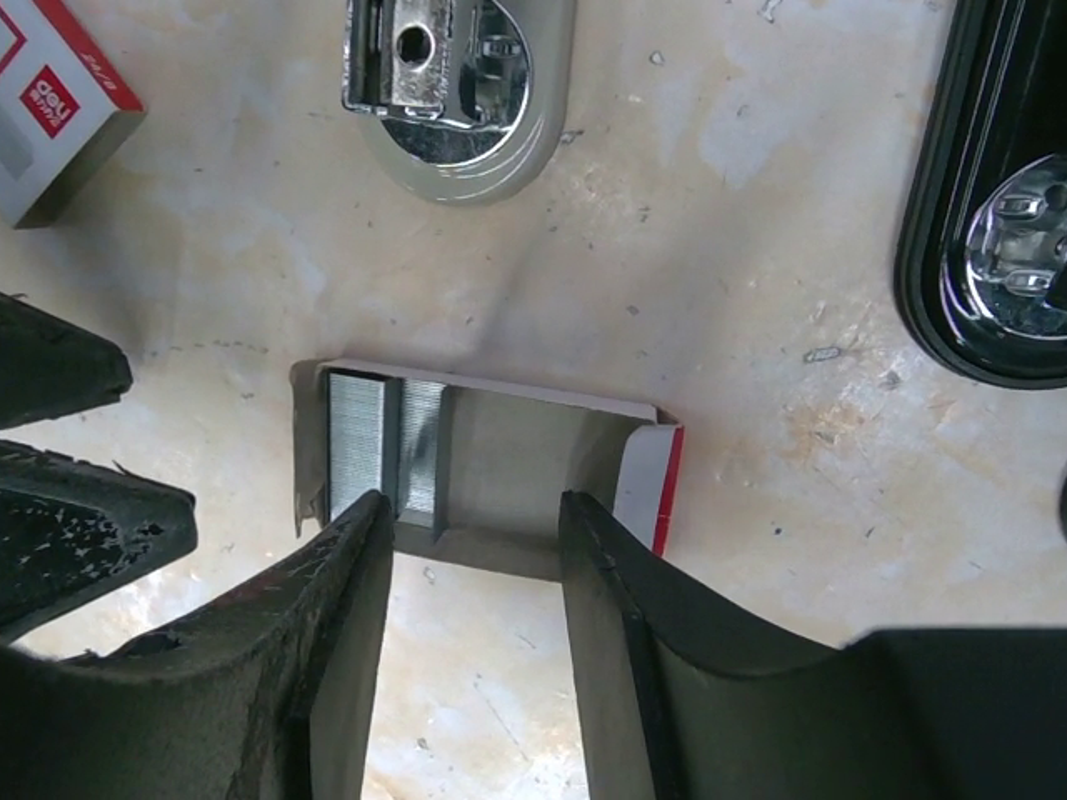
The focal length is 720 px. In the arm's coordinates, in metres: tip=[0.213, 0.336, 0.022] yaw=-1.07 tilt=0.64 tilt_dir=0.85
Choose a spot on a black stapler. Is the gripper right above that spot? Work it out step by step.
Black stapler: at (1026, 185)
Going straight down, the gripper lands at: (487, 493)
Error right in the picture: about 0.086 m
Error up in the picture: about 0.063 m
Picture right, in the arm's axes = (cos(yaw), sin(yaw)) = (cos(-1.07), sin(-1.07)) = (0.480, -0.877)
Picture up, in the arm's axes = (-sin(yaw), cos(yaw)) = (0.877, 0.480)
Move = error right * picture right + error up * picture up = 0.086 * (0.480, -0.877) + 0.063 * (0.877, 0.480) = (0.097, -0.045) m
Goal = tip + move = (0.213, 0.336) + (0.097, -0.045) = (0.310, 0.291) m
Length of the move = sqrt(0.097^2 + (-0.045)^2) = 0.107 m
Lined up (within 0.02 m)? 0.107 >= 0.02, so no
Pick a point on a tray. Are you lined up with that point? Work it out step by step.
Tray: at (509, 452)
Going straight down, the gripper lands at: (487, 493)
Error right in the picture: about 0.004 m
Error up in the picture: about 0.010 m
Picture right, in the arm's axes = (cos(yaw), sin(yaw)) = (cos(-1.07), sin(-1.07)) = (0.480, -0.877)
Picture up, in the arm's axes = (-sin(yaw), cos(yaw)) = (0.877, 0.480)
Move = error right * picture right + error up * picture up = 0.004 * (0.480, -0.877) + 0.010 * (0.877, 0.480) = (0.011, 0.001) m
Goal = tip + move = (0.213, 0.336) + (0.011, 0.001) = (0.224, 0.337) m
Length of the move = sqrt(0.011^2 + 0.001^2) = 0.011 m
Lined up (within 0.02 m)? 0.011 < 0.02, so yes
